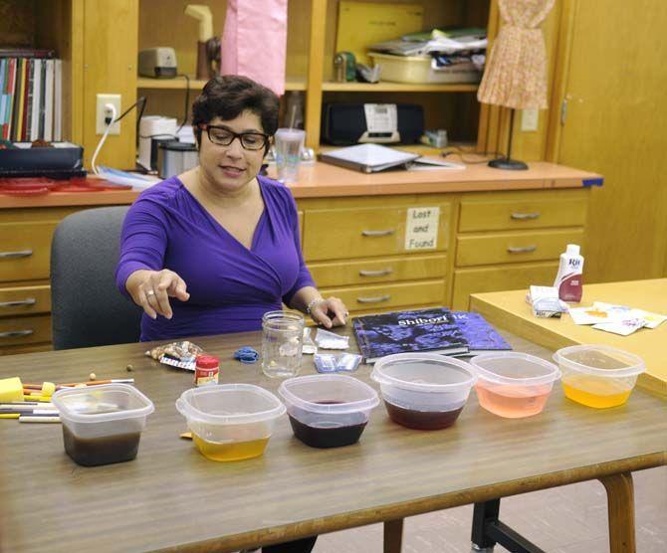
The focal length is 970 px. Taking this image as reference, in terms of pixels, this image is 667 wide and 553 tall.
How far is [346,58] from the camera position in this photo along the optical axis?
12.9 ft

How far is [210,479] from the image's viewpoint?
53.4 inches

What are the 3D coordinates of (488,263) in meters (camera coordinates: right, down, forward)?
(0.59, -0.05, 3.68)

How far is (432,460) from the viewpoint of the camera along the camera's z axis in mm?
1465

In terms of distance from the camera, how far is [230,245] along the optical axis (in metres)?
2.12

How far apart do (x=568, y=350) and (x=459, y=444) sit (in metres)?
0.41

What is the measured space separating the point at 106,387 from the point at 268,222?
0.81 metres

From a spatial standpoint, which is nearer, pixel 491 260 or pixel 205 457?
pixel 205 457

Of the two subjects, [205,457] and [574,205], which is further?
[574,205]

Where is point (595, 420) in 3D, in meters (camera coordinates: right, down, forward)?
(0.45, 0.25, 1.66)

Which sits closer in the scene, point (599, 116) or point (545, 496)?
point (545, 496)

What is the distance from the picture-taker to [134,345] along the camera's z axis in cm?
186

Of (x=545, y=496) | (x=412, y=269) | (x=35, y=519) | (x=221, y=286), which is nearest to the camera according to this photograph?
(x=35, y=519)

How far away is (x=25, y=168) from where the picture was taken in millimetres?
2914

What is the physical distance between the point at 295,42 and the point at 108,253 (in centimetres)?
201

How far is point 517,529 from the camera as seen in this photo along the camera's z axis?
2617 millimetres

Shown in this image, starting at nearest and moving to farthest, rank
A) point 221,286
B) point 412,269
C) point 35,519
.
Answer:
1. point 35,519
2. point 221,286
3. point 412,269

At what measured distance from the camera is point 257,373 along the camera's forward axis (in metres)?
1.77

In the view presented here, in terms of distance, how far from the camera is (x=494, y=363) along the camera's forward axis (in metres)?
1.76

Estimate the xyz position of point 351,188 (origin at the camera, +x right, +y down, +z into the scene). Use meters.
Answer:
(0.06, -0.30, 3.27)

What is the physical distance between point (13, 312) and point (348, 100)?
186 cm

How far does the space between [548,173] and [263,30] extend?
1.24m

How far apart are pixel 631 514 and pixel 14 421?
3.37 feet
